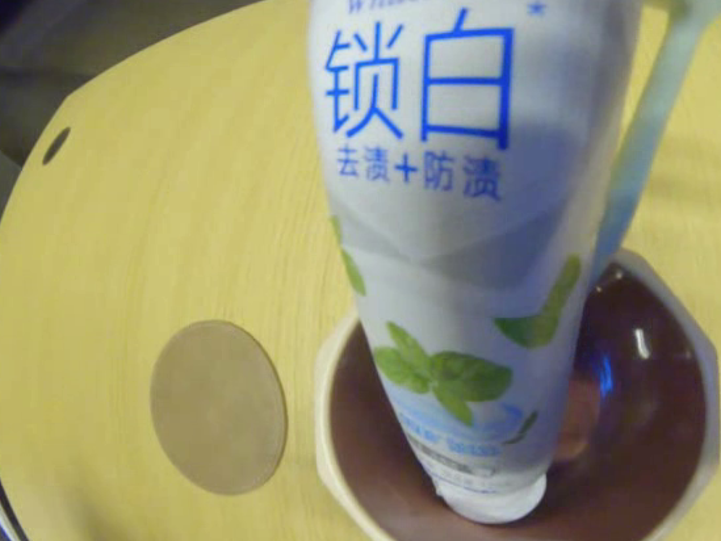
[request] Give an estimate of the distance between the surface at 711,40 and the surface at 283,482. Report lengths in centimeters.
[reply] 37.9 cm
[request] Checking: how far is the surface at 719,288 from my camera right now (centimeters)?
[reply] 12.6 cm
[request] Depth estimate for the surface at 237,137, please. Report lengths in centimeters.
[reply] 24.4 cm
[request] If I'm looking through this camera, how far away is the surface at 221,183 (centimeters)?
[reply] 23.5 cm
